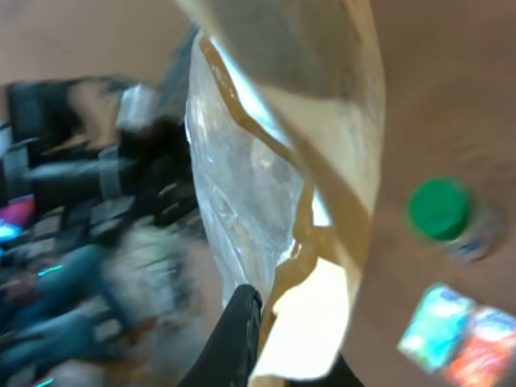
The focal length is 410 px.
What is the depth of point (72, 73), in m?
0.856
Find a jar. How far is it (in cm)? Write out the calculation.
Pixel: (457, 221)
Endpoints: (417, 188), (488, 247)
Size in pixels = sqrt((488 - 417)**2 + (247 - 188)**2) = 92 px
Real size ~ 9.4 cm
Distance from the camera = focal length * real size / size in pixels = 410 * 9.4 / 92 = 41.9 cm
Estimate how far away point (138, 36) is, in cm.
84.5
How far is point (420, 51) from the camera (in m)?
0.698
